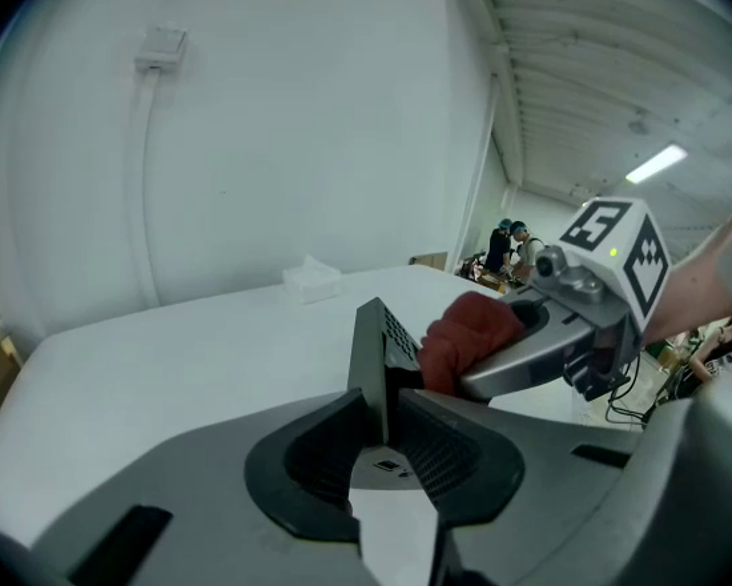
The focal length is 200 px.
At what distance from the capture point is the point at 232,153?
0.336m

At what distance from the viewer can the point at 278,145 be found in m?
0.398

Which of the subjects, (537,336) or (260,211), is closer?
(537,336)

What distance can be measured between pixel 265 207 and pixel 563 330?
0.565 meters

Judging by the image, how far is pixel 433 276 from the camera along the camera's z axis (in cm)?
69.5

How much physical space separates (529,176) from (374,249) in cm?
488.8

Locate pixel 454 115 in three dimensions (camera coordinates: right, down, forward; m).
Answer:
(0.490, -1.029, 0.862)

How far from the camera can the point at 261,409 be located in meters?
0.196

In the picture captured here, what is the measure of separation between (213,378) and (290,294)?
0.233 meters

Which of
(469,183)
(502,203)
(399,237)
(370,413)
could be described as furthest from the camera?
(502,203)

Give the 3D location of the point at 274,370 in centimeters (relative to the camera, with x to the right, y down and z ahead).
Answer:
(-12.3, 10.4, 24.8)

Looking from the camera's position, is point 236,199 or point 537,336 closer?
point 537,336

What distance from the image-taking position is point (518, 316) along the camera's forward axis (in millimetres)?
146

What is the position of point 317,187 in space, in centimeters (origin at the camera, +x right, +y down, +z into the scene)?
(-14.0, -29.9, 52.5)

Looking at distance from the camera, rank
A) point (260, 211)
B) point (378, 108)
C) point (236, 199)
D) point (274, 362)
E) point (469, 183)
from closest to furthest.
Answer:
point (274, 362) < point (236, 199) < point (260, 211) < point (378, 108) < point (469, 183)

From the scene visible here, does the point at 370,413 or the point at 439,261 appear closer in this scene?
the point at 370,413

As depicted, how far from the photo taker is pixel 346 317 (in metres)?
0.386

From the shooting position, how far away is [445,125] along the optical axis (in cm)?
84.2

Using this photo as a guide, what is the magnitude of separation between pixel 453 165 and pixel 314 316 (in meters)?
1.281

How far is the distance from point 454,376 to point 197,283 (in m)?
0.523

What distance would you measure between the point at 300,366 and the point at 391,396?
0.627 feet

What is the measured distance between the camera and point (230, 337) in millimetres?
285

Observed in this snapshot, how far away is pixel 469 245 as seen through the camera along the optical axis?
9.182ft
